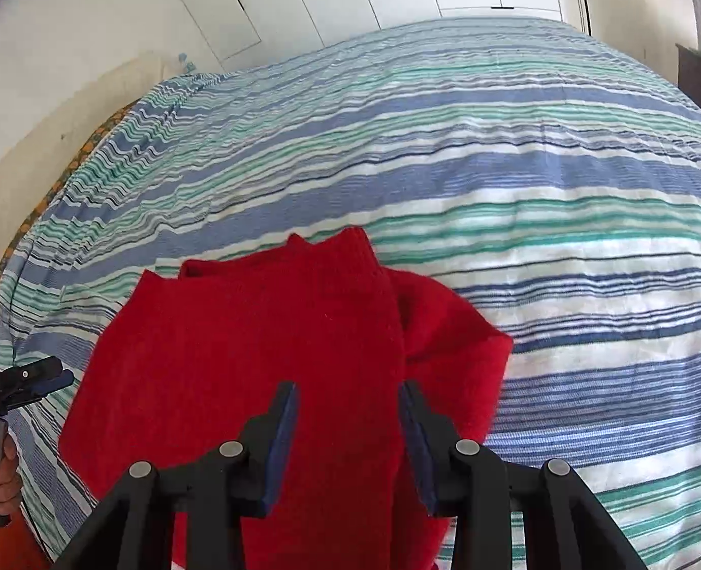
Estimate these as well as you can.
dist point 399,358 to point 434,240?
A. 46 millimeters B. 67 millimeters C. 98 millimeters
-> C
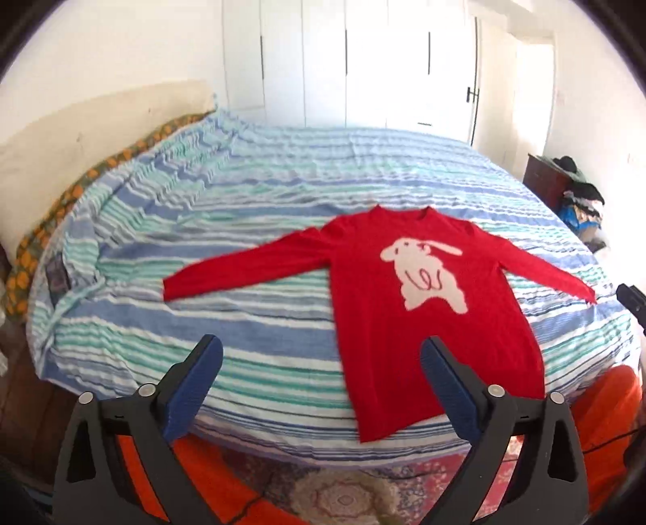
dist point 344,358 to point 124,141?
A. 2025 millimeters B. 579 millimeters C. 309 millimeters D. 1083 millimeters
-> D
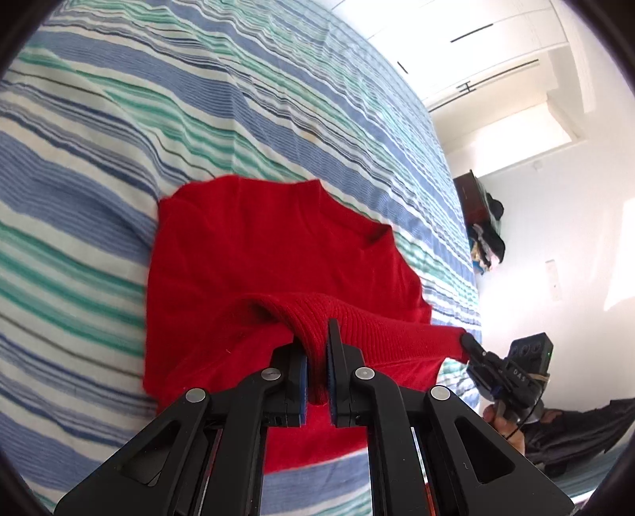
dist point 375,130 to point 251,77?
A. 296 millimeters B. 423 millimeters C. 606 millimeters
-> A
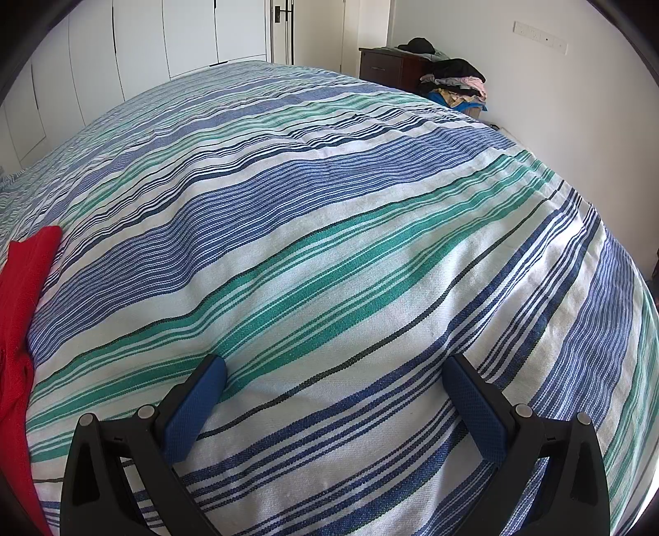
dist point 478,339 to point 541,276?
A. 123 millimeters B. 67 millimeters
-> B
